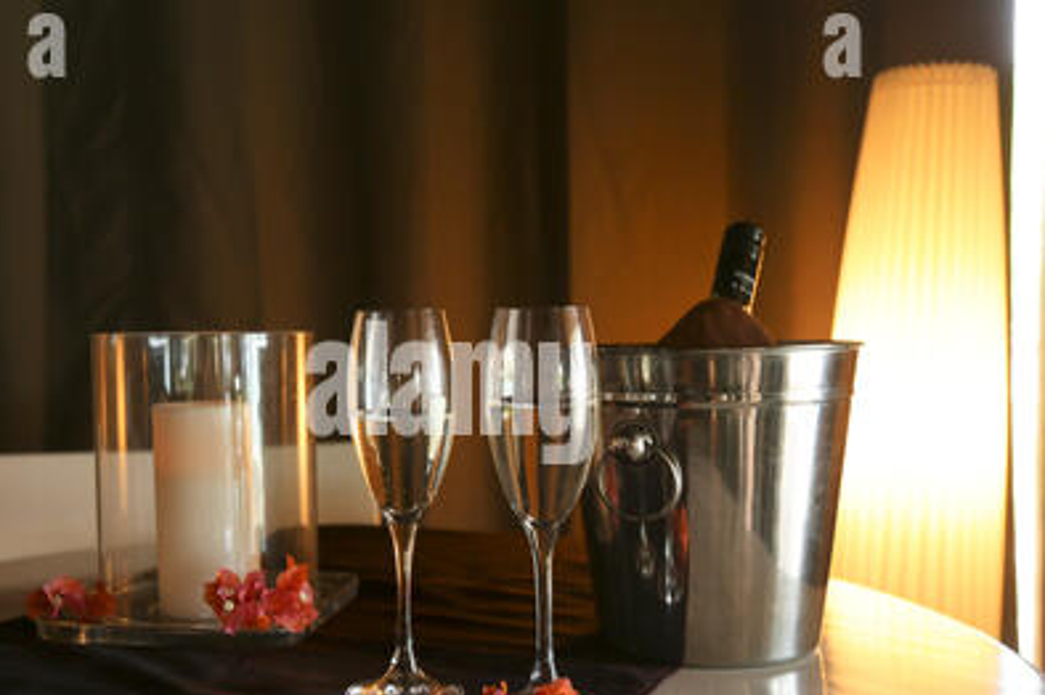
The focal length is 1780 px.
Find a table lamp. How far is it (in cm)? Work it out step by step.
Location: (929, 346)
Opposite edges: (929, 64), (929, 606)
Size in pixels = 606 - 64 = 542 px
Physical size: about 51.4 cm
Distance = focal length * physical size / size in pixels = 1780 * 51.4 / 542 = 168.8 cm
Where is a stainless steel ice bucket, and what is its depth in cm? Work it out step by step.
Location: (717, 500)
Opposite edges: (688, 664), (743, 348)
Size in pixels = sqrt((743 - 688)^2 + (664 - 348)^2) = 321 px
Physical size: about 19.2 cm
Distance = focal length * physical size / size in pixels = 1780 * 19.2 / 321 = 106.5 cm
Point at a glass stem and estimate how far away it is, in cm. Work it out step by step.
Location: (542, 600)
Opposite edges: (542, 526), (545, 683)
Size in pixels = sqrt((545 - 542)^2 + (683 - 526)^2) = 157 px
Physical size: about 8.6 cm
Distance = focal length * physical size / size in pixels = 1780 * 8.6 / 157 = 97.5 cm
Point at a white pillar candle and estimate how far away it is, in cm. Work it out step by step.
Location: (202, 500)
Opposite edges: (197, 616), (208, 401)
Size in pixels = sqrt((208 - 197)^2 + (616 - 401)^2) = 215 px
Physical size: about 14.2 cm
Distance = focal length * physical size / size in pixels = 1780 * 14.2 / 215 = 117.6 cm
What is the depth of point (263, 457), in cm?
120.7
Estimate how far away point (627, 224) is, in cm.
203.7
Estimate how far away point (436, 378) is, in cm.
98.1
